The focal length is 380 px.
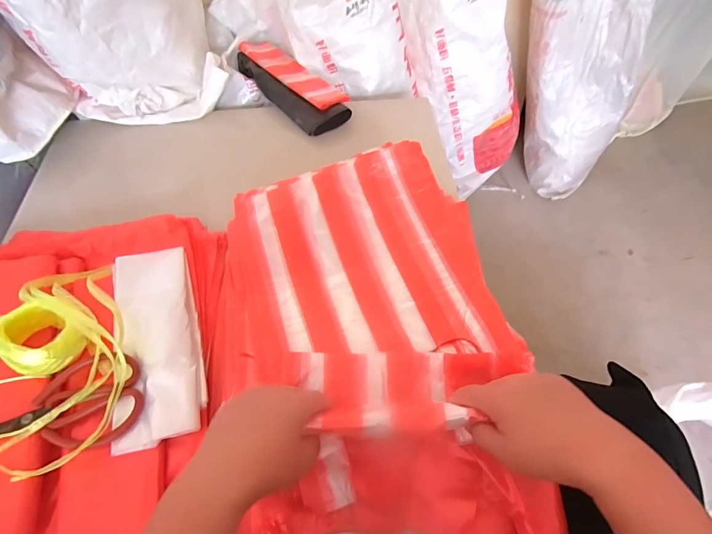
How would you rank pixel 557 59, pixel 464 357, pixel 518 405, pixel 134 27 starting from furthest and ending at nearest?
pixel 557 59 > pixel 134 27 > pixel 464 357 > pixel 518 405

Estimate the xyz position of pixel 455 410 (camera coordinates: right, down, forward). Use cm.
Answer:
(9.6, 13.8, 36.5)

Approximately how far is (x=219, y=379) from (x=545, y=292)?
35.28 inches

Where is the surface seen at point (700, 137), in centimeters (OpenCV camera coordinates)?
(115.0, -43.3, 126.7)

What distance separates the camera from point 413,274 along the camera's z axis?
546 millimetres

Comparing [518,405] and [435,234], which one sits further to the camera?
[435,234]

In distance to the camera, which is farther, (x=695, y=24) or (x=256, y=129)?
(x=695, y=24)

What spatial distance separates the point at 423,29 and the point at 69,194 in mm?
814

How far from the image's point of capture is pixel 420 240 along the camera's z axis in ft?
1.864

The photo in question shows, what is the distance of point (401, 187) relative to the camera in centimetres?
60.0

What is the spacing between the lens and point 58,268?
21.69 inches

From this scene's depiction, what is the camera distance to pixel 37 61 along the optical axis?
2.230ft

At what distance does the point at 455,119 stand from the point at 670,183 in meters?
0.769

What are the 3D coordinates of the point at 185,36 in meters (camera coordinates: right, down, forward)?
(-0.335, -0.454, 0.747)

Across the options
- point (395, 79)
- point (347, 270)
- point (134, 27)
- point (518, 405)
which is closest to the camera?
point (518, 405)

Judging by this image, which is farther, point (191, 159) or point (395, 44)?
point (395, 44)

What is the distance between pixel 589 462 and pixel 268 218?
1.571ft

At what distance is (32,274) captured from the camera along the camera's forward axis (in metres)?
0.530

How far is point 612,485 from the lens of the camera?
0.283 m

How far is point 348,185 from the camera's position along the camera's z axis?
601 millimetres

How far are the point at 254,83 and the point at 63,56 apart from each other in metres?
0.326

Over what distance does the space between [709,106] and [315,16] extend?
4.760 ft

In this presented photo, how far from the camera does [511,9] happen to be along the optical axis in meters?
1.037
